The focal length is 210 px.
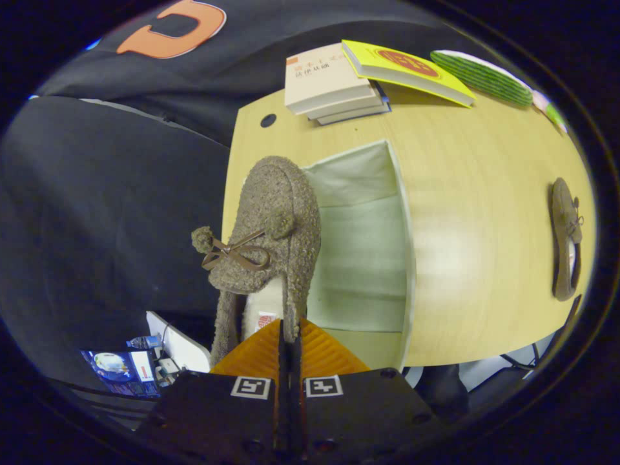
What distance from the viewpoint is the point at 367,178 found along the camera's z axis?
25.7 cm

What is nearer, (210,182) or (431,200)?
(431,200)

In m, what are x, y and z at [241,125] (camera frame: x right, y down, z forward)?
(-0.216, -0.411, 0.592)

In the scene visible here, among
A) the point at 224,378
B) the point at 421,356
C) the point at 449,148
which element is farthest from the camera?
the point at 449,148

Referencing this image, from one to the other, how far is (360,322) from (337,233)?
0.594 ft

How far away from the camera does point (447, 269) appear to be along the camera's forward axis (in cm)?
28.1

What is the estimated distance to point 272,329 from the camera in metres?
0.118

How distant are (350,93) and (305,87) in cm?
8.7

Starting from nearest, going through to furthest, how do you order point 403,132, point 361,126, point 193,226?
point 403,132 → point 361,126 → point 193,226

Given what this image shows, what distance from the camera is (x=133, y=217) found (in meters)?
0.595

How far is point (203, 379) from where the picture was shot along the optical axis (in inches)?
2.20

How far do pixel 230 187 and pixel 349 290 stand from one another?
43.5cm

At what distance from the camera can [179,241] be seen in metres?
0.779

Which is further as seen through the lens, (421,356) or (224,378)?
(421,356)

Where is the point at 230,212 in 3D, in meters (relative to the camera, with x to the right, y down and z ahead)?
(-0.206, -0.063, 0.526)

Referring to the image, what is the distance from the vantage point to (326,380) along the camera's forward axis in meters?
0.064

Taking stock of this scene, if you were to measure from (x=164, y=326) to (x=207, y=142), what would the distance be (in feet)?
3.026

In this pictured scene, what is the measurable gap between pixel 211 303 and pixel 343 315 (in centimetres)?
85.6

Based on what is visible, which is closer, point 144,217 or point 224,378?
point 224,378

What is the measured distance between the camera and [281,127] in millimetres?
499

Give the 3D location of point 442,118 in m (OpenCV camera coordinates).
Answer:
(0.280, -0.270, 0.309)

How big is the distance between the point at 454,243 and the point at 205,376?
35.8 centimetres

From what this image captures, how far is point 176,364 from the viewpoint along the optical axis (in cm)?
55.1
